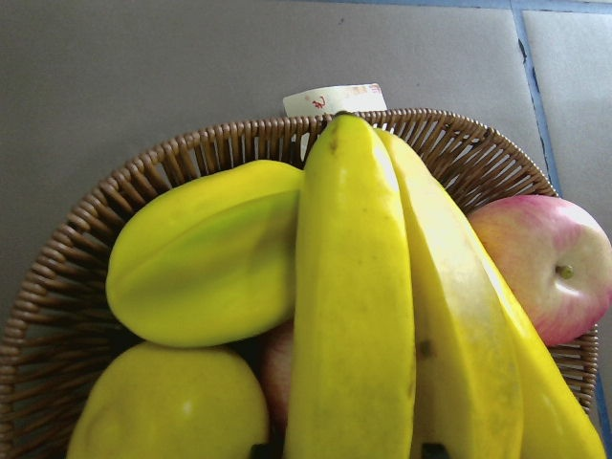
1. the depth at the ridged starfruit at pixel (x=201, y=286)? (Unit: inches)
6.2 inches.
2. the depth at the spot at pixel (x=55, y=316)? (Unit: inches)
6.6 inches.
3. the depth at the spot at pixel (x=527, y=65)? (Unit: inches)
13.3 inches.
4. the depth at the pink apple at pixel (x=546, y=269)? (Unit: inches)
8.3 inches.
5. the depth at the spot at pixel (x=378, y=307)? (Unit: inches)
5.3 inches.
